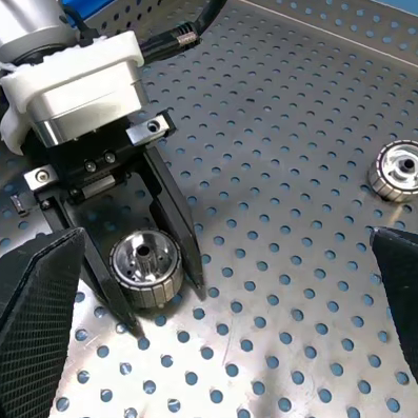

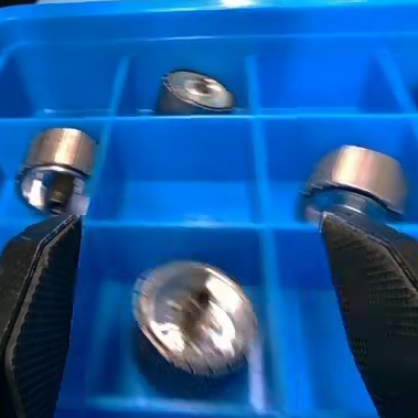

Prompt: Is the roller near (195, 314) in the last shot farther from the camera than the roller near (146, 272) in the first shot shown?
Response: no

